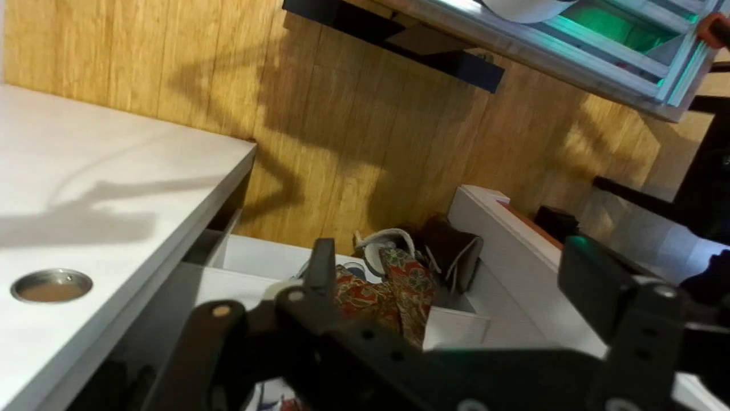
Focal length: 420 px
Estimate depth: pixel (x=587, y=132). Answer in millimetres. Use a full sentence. The estimated depth of pixel (x=587, y=132) from the camera is 1395 mm.
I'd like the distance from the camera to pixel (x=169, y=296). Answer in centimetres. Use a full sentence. In this image, the depth of pixel (x=169, y=296) is roughly 91.2 cm.
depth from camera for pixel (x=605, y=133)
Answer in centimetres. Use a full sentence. The depth of pixel (x=605, y=133) is 140.4 cm.
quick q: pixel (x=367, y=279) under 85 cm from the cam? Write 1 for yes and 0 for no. 0
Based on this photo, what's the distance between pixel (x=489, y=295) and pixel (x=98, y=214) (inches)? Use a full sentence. Going straight from pixel (x=489, y=295) to pixel (x=98, y=214) covers 33.4 in.
